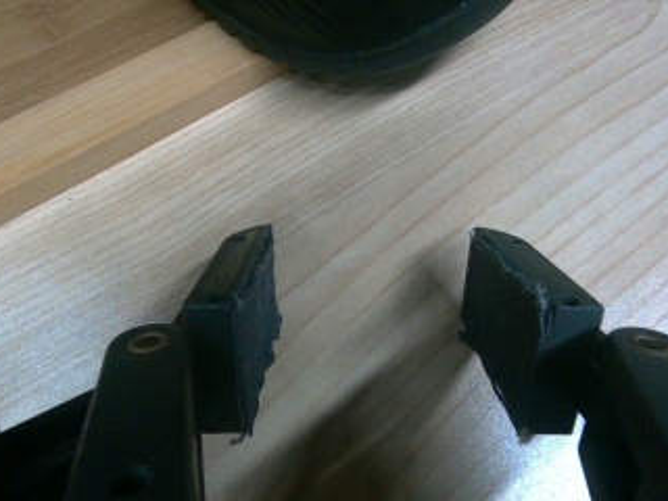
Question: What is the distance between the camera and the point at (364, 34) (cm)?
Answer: Roughly 10.1 cm from the viewpoint.

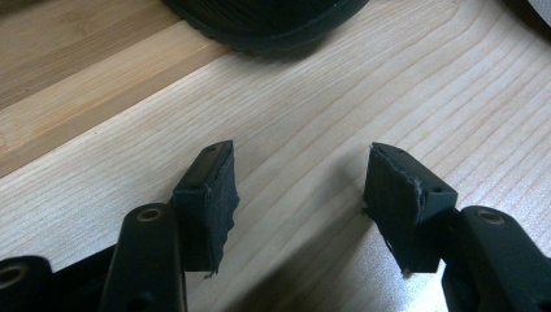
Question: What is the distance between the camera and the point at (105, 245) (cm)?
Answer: Roughly 10.0 cm from the viewpoint.

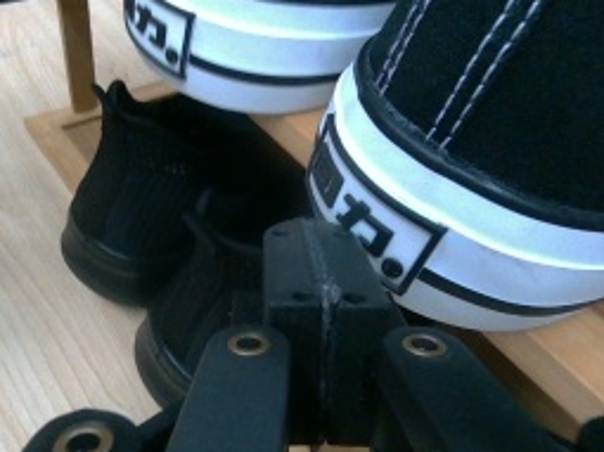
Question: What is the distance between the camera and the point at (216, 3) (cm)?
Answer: Roughly 11.8 cm from the viewpoint.

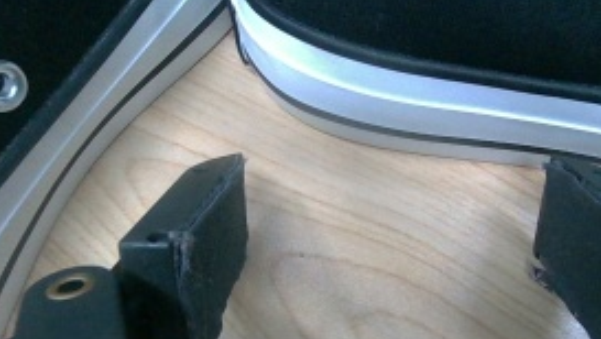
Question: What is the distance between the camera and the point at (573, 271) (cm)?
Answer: Roughly 8.0 cm from the viewpoint.

